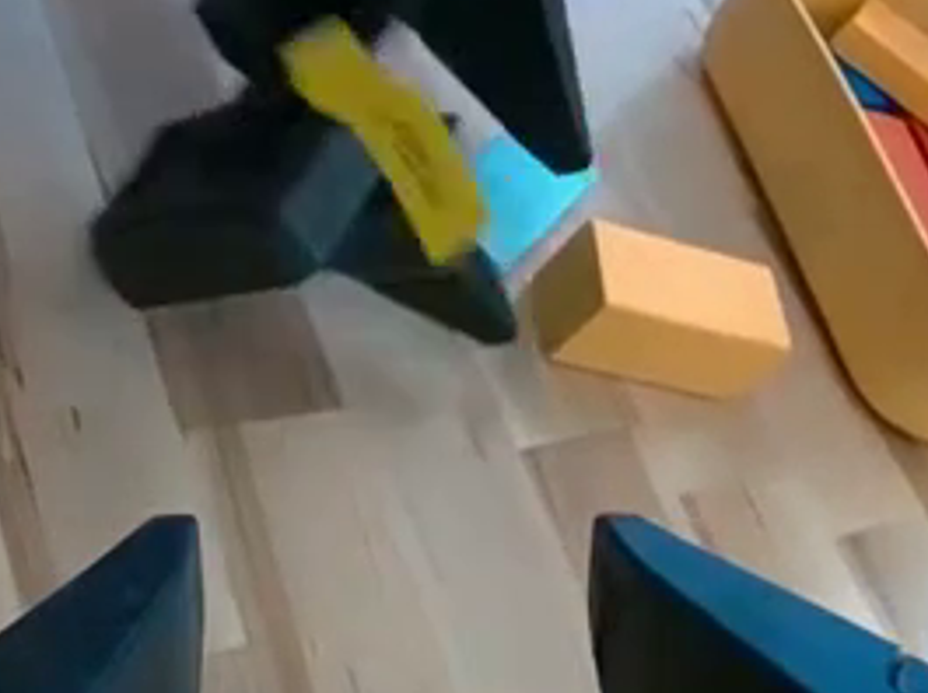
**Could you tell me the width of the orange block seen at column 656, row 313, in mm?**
Maybe 38 mm.

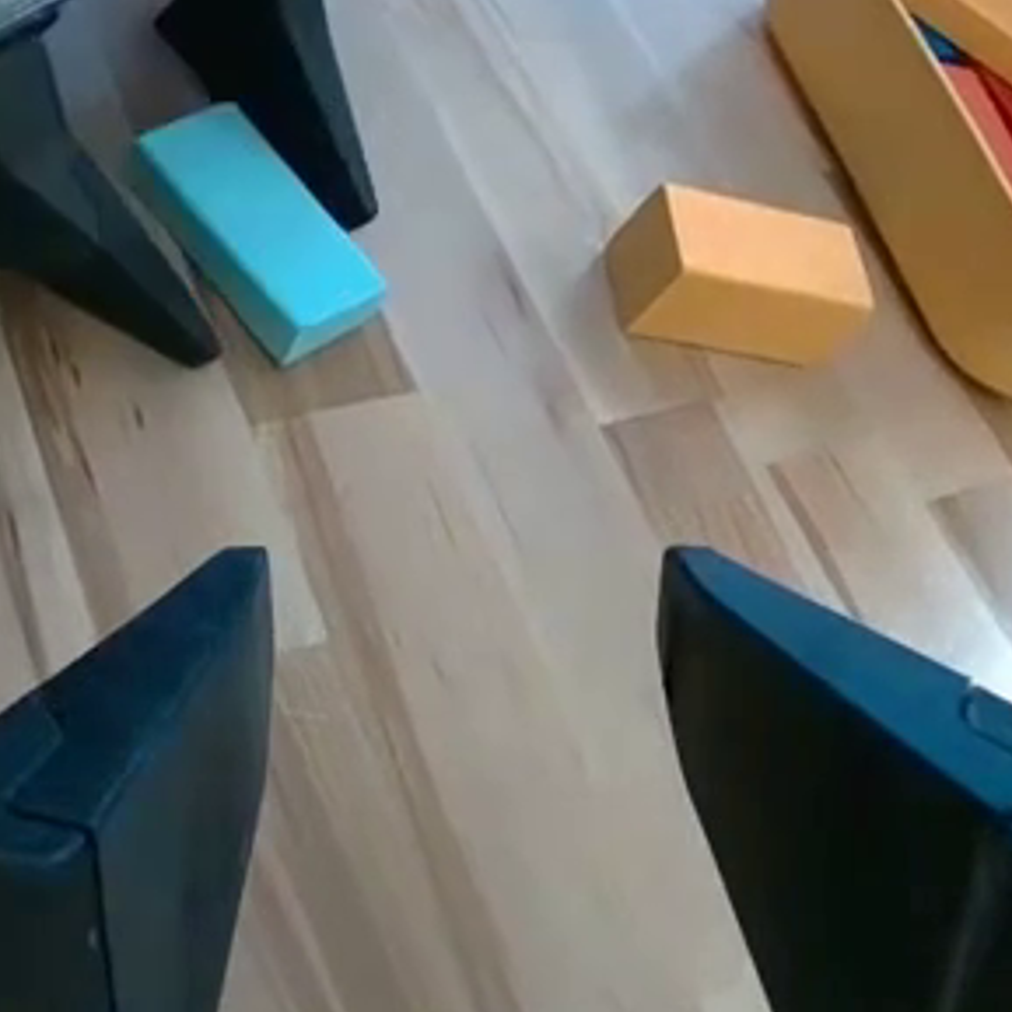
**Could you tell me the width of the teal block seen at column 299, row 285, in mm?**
Maybe 30 mm.

